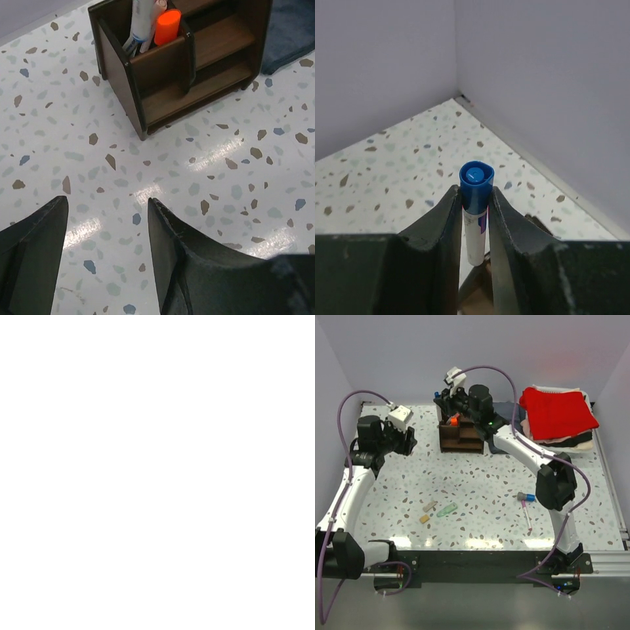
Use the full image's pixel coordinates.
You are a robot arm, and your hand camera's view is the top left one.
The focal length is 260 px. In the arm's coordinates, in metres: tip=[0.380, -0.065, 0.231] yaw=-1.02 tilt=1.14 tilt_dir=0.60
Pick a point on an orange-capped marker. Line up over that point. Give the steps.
Orange-capped marker: pixel (167, 25)
Going straight down, the gripper lands at: (128, 222)
Gap right in the picture ≈ 0.050 m
Gap up in the picture ≈ 0.189 m
Picture right, in the arm's axes = (cos(yaw), sin(yaw)) = (cos(-1.02), sin(-1.02)) = (0.523, -0.852)
Picture up, in the arm's axes = (-sin(yaw), cos(yaw)) = (0.852, 0.523)
Move = gap right × picture right + gap up × picture up = 0.050 × (0.523, -0.852) + 0.189 × (0.852, 0.523) = (0.187, 0.056) m
Target = tip + move = (0.380, -0.065) + (0.187, 0.056) = (0.567, -0.009) m
Distance to move = √(0.187² + 0.056²) = 0.195 m
Lined up before moving (within 0.02 m)? 0.195 ≥ 0.02, so no
